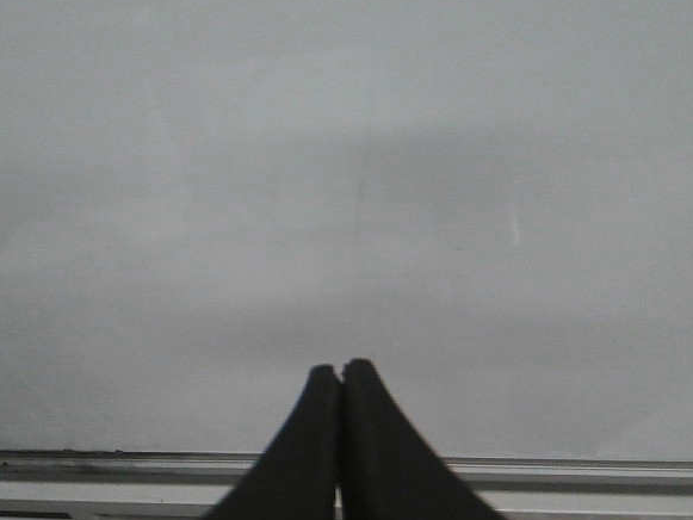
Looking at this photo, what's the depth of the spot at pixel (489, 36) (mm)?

177

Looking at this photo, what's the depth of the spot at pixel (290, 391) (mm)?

298

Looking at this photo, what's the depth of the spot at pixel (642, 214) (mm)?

210

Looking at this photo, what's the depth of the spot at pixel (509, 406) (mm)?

287

